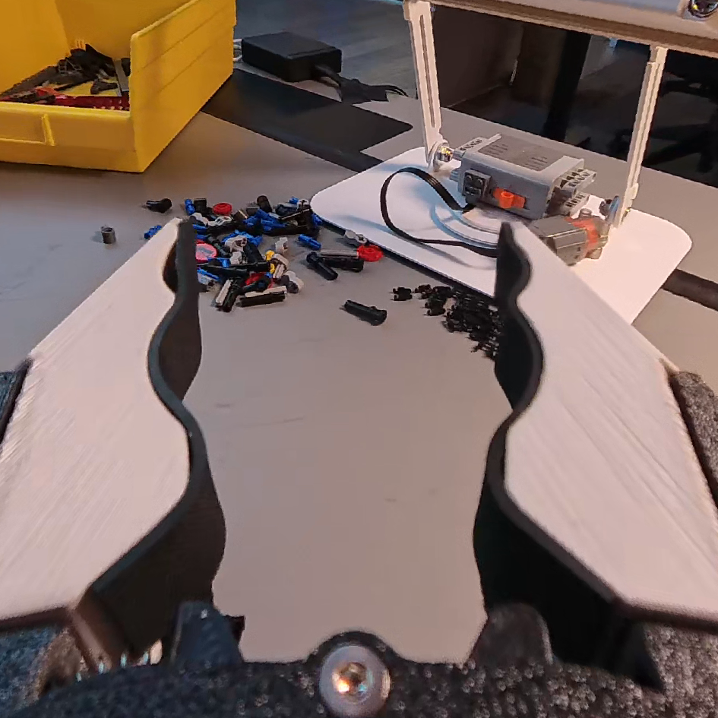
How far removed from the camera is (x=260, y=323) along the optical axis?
32.6 centimetres

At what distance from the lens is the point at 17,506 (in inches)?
2.87

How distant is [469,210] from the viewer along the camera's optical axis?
15.93 inches

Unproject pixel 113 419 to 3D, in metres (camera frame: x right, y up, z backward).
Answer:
(-0.033, -0.007, -0.084)

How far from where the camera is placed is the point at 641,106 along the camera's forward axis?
30.9 cm

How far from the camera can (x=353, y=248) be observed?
385 millimetres

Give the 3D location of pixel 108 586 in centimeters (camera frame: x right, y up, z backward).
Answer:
(-2.6, -2.3, -6.6)

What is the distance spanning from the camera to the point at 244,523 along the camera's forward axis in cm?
23.7

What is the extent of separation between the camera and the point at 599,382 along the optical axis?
0.297ft

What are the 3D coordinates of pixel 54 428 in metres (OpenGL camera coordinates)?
(-0.040, -0.008, -0.082)

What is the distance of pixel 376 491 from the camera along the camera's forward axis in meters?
0.250

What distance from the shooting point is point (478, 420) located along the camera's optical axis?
11.03 inches
